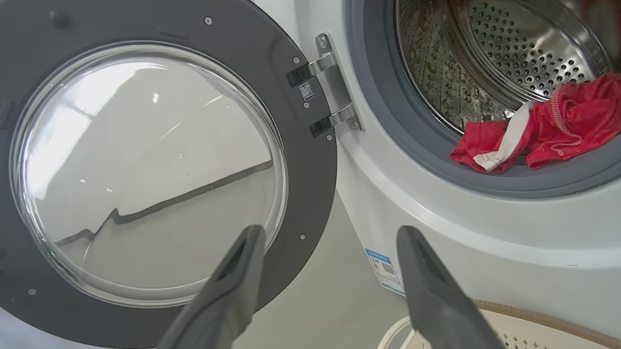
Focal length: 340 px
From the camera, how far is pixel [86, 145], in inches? 13.7
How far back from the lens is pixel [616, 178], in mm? 265
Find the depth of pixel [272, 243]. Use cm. 43.7
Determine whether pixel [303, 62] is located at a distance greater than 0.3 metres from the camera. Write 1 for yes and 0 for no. 1
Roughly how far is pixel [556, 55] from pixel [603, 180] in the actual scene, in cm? 34.7
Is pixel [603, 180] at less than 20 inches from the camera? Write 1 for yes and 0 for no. 1
